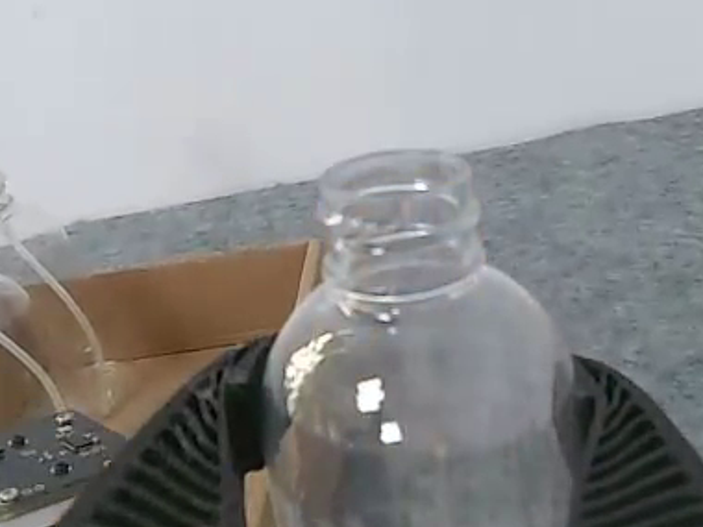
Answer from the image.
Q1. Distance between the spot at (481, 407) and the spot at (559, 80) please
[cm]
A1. Estimated: 39.4 centimeters.

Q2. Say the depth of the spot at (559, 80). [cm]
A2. Roughly 46.6 centimeters from the viewpoint.

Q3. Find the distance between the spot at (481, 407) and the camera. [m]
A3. The camera is 0.107 meters from the spot at (481, 407).

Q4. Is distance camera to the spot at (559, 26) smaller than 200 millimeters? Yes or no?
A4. no

